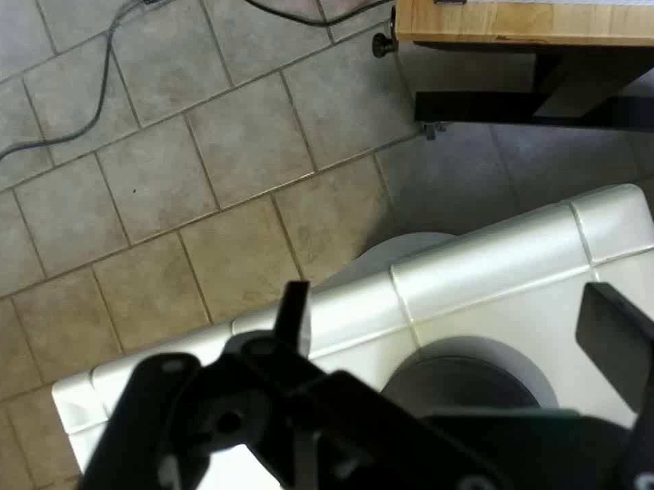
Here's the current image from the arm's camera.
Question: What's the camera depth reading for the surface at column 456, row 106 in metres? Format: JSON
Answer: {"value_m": 1.23}

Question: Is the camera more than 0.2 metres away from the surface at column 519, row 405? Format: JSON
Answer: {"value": true}

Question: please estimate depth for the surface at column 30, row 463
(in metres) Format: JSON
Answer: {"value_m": 1.68}

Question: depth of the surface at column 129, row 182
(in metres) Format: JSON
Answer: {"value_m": 1.52}

